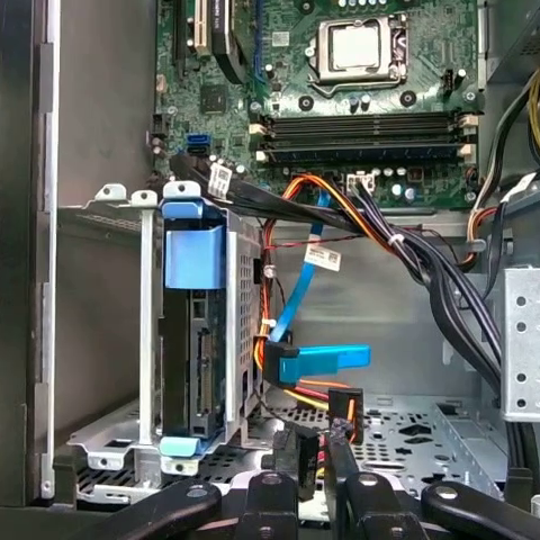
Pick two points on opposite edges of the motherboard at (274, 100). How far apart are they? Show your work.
Physical span: about 24.4 cm
Opposite edges: (156, 99), (481, 104)
Span in the image = sqrt((481 - 156)^2 + (104 - 99)^2) = 325 px
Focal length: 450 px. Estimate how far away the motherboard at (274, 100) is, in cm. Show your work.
Depth = focal length * physical span / span in the image = 450 * 24.4 / 325 = 33.8 cm
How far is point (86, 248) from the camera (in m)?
0.26
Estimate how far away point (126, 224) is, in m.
0.27
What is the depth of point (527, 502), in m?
0.17
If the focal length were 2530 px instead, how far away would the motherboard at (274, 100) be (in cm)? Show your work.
Depth = focal length * physical span / span in the image = 2530 * 24.4 / 325 = 189.9 cm
